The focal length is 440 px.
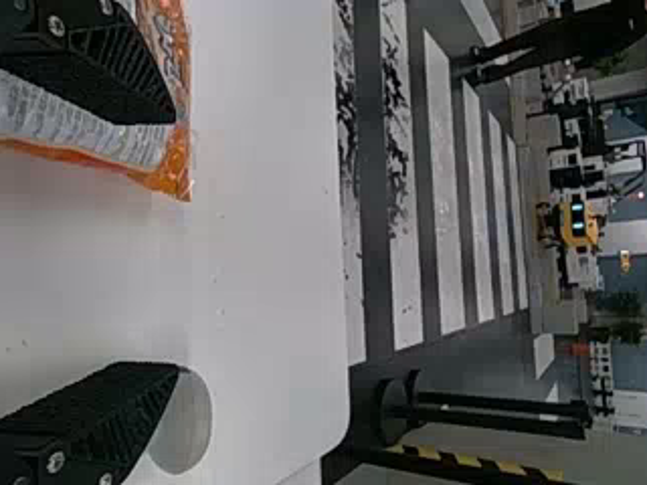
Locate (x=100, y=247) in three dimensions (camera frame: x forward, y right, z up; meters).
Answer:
(0.319, -0.161, -0.004)

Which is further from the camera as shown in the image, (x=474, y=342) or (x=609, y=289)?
(x=609, y=289)

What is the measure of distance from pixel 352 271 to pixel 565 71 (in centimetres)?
827.1

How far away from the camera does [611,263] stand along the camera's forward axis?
1090.3 centimetres

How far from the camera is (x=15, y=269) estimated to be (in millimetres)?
274

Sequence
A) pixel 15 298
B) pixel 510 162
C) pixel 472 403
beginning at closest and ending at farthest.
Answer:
pixel 15 298 → pixel 472 403 → pixel 510 162

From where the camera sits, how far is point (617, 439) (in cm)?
216.9

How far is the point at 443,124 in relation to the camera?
11.047 feet

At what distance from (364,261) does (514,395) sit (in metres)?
3.416

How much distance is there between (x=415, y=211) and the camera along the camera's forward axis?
2.758 meters

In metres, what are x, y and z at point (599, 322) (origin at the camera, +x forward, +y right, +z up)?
(11.060, 7.120, -2.064)

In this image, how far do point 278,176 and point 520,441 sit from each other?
2.232 meters

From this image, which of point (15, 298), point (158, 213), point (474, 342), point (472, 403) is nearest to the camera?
point (15, 298)

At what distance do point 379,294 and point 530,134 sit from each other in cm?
492.6

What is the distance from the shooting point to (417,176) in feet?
9.274

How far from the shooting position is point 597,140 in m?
8.380

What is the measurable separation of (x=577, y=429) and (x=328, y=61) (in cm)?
183.1

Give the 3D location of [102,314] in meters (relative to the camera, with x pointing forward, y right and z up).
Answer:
(0.317, -0.158, -0.051)

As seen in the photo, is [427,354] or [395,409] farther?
[427,354]

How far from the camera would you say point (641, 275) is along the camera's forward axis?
10549mm

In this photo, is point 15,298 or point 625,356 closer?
point 15,298

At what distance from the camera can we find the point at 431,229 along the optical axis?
2960mm

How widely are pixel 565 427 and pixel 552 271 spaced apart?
6059mm
